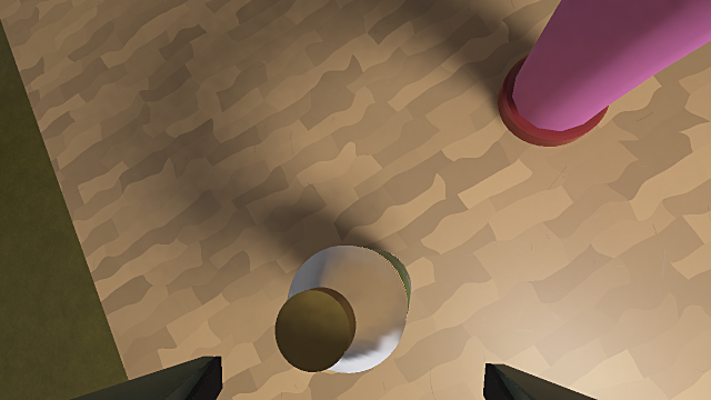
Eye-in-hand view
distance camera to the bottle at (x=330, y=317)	12.6 centimeters.
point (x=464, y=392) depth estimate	28.8 centimeters.
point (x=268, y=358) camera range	32.4 centimeters.
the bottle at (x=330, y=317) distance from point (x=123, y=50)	47.7 centimeters.
